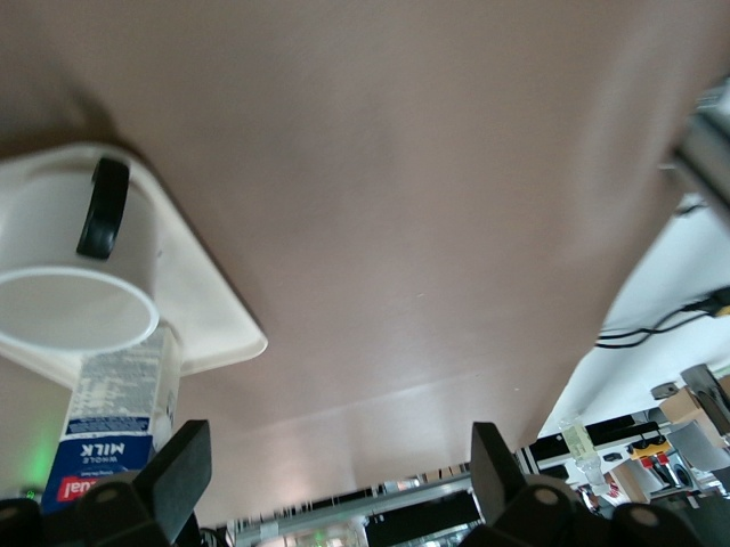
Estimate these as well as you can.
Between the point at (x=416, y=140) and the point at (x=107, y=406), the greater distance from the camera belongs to the point at (x=107, y=406).
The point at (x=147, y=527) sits nine centimetres from the camera.
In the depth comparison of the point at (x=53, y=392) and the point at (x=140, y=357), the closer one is the point at (x=140, y=357).
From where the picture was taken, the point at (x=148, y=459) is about thirty-six centimetres away.
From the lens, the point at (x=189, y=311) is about forty-three centimetres away.
